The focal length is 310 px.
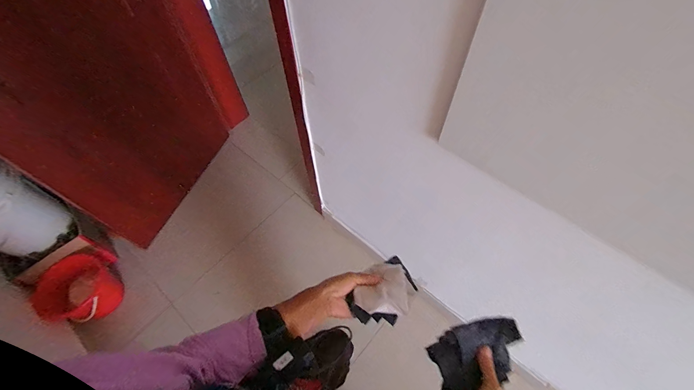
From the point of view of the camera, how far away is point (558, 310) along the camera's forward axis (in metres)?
1.323

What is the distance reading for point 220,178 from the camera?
186.6 centimetres

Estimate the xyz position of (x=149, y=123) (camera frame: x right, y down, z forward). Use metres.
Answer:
(-0.868, -0.314, 1.384)

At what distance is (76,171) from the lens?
1264mm

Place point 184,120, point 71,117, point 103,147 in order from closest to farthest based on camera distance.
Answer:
1. point 71,117
2. point 103,147
3. point 184,120

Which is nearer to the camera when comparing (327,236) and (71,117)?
(71,117)

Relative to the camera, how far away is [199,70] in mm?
1412

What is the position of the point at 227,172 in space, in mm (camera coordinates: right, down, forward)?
(-711, -135, 1877)

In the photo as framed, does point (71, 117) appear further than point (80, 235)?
No

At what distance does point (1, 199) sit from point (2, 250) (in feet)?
0.739

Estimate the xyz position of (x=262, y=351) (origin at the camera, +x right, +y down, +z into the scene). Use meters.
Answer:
(-0.115, 0.212, 0.426)

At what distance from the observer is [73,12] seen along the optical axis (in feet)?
2.819

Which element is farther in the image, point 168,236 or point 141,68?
point 168,236

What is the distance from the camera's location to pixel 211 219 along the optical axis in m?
1.739

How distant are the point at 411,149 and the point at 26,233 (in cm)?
146.5

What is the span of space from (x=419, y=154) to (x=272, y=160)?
1.074 m

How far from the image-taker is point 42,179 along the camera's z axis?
119.8cm

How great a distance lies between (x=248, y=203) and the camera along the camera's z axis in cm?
177.3

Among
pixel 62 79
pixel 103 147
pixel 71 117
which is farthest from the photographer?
pixel 103 147

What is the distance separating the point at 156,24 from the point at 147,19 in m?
0.037

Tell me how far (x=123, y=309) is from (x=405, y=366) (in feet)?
4.067

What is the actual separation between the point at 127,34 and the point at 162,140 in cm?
50.9

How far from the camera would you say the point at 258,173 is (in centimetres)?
185.6
